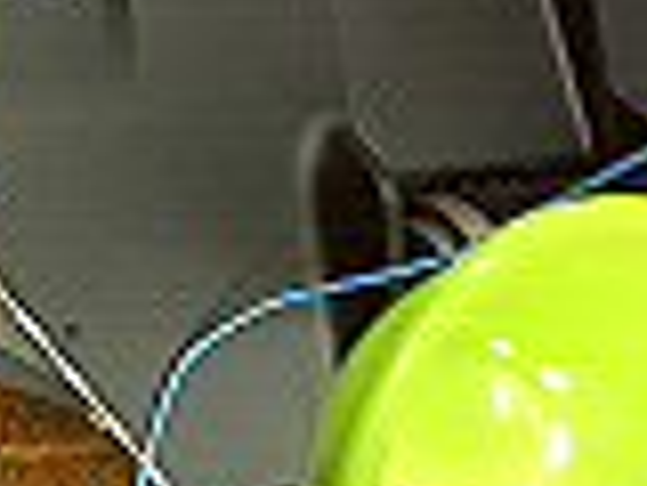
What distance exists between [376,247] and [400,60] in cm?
15.1

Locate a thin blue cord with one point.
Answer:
[279, 303]

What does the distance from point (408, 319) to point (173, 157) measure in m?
0.29

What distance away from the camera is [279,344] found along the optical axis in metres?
0.42

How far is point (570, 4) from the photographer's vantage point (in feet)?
1.79

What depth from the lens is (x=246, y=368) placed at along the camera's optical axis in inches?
16.15

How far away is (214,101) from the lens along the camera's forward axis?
0.42 metres

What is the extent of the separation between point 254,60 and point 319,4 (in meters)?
0.06

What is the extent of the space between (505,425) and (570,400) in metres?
0.01

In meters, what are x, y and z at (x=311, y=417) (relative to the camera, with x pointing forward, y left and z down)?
(0.423, 0.008, 0.097)

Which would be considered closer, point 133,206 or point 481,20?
point 133,206

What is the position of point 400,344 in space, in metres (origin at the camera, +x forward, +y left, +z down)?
(0.139, -0.013, 0.018)

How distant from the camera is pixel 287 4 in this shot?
17.67 inches

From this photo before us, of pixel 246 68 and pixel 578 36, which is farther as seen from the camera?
pixel 578 36

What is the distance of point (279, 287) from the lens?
41.8 cm

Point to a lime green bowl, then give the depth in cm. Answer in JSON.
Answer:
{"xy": [578, 392], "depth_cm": 15.8}

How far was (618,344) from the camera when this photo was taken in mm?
150

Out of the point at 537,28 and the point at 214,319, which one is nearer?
the point at 214,319

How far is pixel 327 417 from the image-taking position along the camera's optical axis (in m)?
0.15
